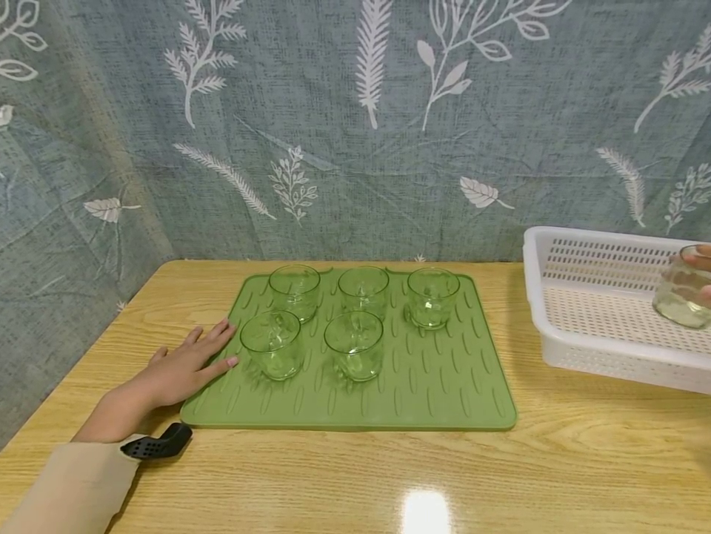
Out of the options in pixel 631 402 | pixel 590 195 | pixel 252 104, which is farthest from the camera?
pixel 590 195

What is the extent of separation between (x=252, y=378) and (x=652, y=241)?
66.2 cm

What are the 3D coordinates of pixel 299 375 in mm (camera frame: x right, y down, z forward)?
(-73, 158, 484)

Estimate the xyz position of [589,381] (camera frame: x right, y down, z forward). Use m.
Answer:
(0.307, 0.166, 0.469)

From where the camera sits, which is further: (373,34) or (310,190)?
(310,190)

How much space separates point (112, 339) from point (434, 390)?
1.564ft

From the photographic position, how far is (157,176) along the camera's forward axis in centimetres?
60.8

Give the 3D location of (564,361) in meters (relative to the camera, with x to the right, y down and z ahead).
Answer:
(0.266, 0.133, 0.458)

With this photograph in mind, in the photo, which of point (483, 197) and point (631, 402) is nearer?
point (631, 402)

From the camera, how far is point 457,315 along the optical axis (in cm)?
56.6

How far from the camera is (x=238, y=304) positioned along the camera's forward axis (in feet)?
1.99

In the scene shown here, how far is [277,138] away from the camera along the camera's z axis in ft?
1.79

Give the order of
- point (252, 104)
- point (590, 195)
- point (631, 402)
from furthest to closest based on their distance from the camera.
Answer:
point (590, 195) → point (252, 104) → point (631, 402)

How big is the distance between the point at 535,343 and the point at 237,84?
58.4cm

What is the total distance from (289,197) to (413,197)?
0.673ft

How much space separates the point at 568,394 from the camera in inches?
17.89

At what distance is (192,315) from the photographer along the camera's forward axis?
59.7cm

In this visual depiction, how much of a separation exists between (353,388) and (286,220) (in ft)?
1.11

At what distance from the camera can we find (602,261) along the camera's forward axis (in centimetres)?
58.7

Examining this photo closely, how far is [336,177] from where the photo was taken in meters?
0.58

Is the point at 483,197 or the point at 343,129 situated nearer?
the point at 343,129

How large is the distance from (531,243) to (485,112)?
22.4 centimetres

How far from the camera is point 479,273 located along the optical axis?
649 millimetres
